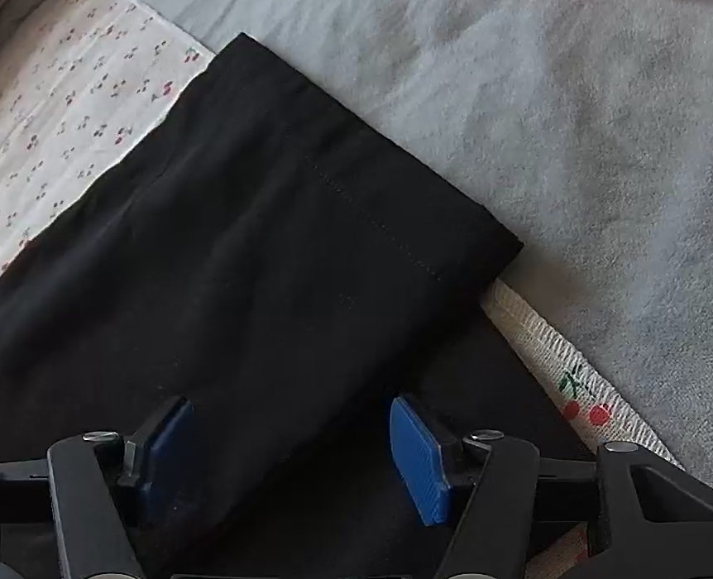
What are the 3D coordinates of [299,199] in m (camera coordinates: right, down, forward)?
(-0.021, -0.032, 0.220)

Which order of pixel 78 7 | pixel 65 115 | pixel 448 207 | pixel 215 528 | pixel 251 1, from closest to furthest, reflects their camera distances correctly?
1. pixel 215 528
2. pixel 448 207
3. pixel 251 1
4. pixel 65 115
5. pixel 78 7

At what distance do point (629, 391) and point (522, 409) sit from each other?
2.8 centimetres

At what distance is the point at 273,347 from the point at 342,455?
2.07 inches

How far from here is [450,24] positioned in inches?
9.09

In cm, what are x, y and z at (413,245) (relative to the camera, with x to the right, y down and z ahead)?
(1.7, -1.3, 18.6)

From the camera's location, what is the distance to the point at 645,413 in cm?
13.7

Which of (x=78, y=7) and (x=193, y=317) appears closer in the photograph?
(x=193, y=317)

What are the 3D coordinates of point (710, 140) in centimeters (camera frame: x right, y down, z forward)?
(10.2, -4.1, 15.2)

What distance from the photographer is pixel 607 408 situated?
141 mm

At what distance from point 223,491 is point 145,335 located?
0.285 feet

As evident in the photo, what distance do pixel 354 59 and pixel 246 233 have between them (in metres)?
0.09

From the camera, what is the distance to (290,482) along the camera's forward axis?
15.7 cm

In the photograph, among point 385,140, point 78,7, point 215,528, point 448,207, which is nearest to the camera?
point 215,528

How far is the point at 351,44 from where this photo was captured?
10.17 inches

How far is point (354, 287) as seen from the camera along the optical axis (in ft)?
0.62

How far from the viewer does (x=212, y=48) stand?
0.32m

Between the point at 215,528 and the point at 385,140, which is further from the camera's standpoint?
the point at 385,140

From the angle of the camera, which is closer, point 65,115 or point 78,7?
point 65,115

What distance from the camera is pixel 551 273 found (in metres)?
0.17

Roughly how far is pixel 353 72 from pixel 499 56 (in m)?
0.07

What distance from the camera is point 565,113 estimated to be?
0.18 m

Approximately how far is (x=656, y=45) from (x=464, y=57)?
74 mm
